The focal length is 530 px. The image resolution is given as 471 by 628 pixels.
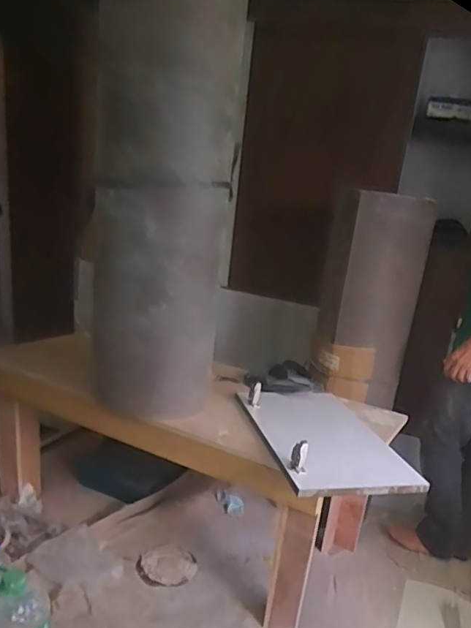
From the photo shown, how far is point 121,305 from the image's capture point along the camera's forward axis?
1495mm

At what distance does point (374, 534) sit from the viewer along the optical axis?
6.130 ft

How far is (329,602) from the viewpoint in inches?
58.58

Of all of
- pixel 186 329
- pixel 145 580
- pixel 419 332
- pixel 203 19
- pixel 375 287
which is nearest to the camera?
pixel 203 19

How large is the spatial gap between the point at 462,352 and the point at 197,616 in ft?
3.648

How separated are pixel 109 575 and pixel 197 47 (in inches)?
55.78

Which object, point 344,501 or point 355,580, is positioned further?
point 344,501

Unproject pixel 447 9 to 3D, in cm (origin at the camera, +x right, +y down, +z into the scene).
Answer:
(75.4, -104.2, 203.1)

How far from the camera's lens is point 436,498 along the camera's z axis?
5.967 ft

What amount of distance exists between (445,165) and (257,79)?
832mm

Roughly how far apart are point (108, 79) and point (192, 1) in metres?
0.240

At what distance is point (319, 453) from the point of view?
4.806 feet

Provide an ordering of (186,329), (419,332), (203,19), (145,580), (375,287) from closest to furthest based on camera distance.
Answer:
(203,19), (186,329), (145,580), (375,287), (419,332)

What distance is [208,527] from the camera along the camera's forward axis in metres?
1.779

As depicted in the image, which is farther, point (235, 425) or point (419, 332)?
point (419, 332)

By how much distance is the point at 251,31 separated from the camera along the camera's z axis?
223.5 cm

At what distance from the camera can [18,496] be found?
6.211ft

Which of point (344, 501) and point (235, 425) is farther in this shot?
point (344, 501)

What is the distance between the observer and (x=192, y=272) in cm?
133.6

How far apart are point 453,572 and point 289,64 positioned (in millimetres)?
1902

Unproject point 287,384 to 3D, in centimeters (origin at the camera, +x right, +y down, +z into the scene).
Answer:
(17.2, 23.9, 171.9)

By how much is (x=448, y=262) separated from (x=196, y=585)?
4.933 feet

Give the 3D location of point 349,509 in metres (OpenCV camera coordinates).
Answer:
(0.403, 0.695, 1.766)
